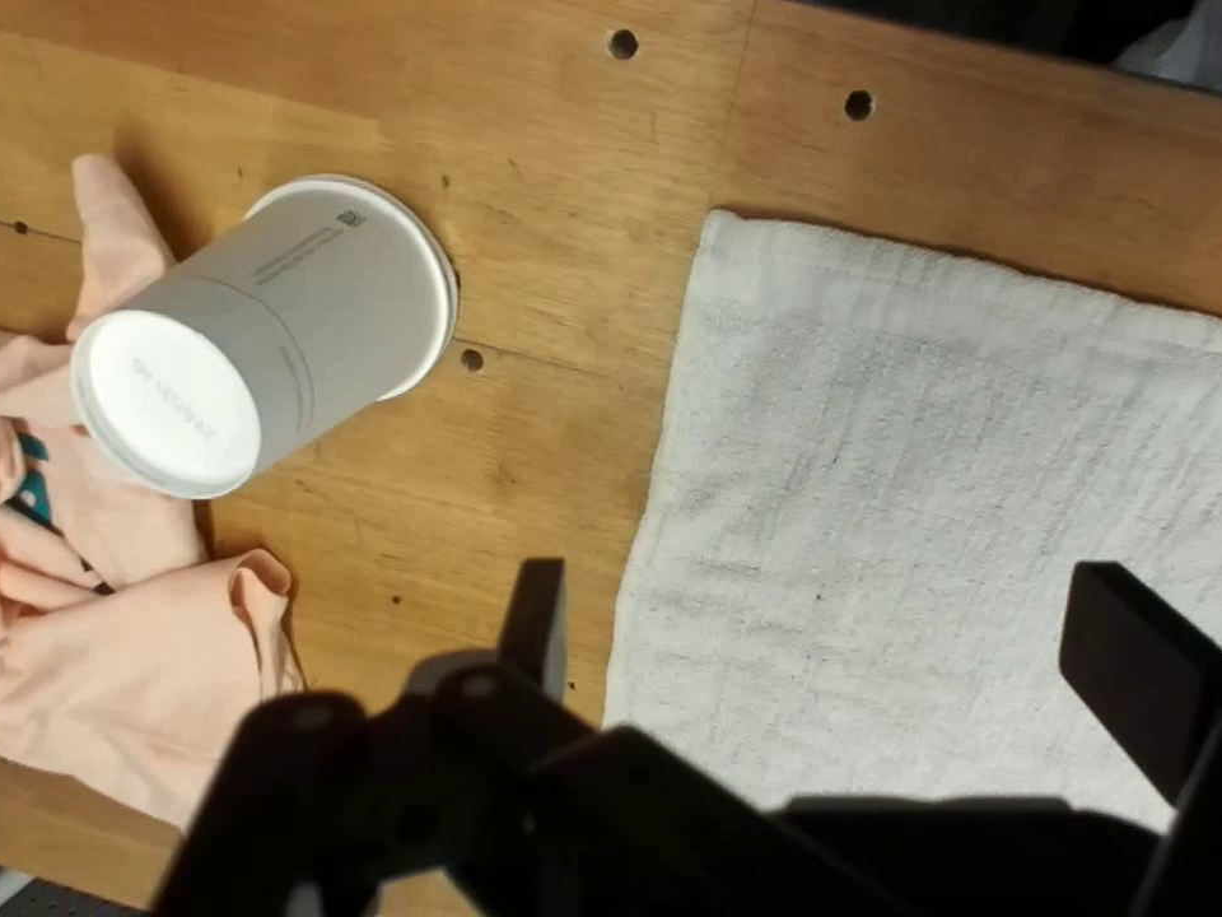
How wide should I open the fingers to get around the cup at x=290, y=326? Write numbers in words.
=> Seven centimetres
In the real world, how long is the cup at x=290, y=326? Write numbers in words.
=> Fourteen centimetres
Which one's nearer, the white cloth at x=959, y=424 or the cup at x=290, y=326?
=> The cup
